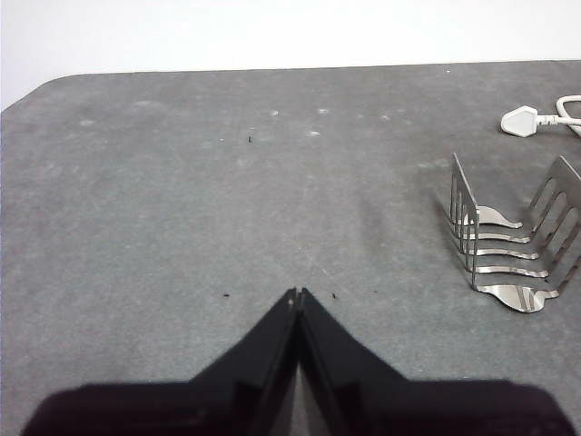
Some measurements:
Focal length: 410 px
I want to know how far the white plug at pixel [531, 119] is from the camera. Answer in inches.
Looks like 18.5 inches.
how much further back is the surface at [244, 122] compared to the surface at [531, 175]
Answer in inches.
Looks like 5.1 inches.
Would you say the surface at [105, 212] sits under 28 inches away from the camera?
Yes.
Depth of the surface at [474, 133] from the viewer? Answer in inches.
Somewhere near 19.1 inches.
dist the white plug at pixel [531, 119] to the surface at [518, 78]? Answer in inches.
8.6 inches
